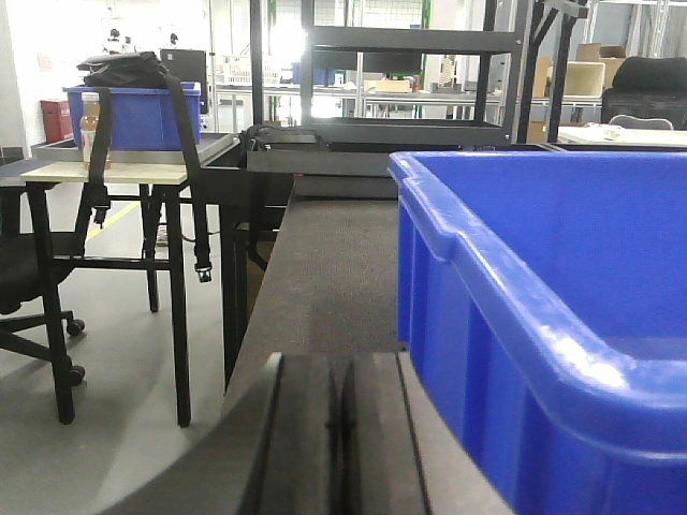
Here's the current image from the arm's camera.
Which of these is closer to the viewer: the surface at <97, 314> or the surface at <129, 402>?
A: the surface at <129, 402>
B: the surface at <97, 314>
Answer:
A: the surface at <129, 402>
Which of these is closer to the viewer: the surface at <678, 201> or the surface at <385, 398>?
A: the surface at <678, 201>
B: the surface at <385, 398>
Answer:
B: the surface at <385, 398>
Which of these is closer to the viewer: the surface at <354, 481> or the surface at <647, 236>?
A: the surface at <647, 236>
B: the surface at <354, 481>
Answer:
B: the surface at <354, 481>
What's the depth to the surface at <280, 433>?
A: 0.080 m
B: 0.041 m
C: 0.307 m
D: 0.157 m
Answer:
A: 0.080 m
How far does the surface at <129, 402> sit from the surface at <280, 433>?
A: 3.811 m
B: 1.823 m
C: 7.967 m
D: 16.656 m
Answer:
B: 1.823 m
